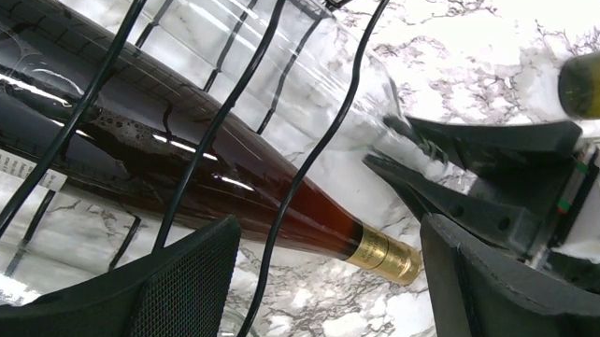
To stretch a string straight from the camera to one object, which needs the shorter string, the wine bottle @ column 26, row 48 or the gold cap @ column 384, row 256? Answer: the wine bottle
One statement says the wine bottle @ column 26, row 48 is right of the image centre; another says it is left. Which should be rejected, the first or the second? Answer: the first
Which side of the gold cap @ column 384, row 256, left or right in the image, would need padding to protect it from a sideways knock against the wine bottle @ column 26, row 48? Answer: left
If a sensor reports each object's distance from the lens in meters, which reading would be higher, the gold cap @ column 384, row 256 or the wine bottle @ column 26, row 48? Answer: the gold cap
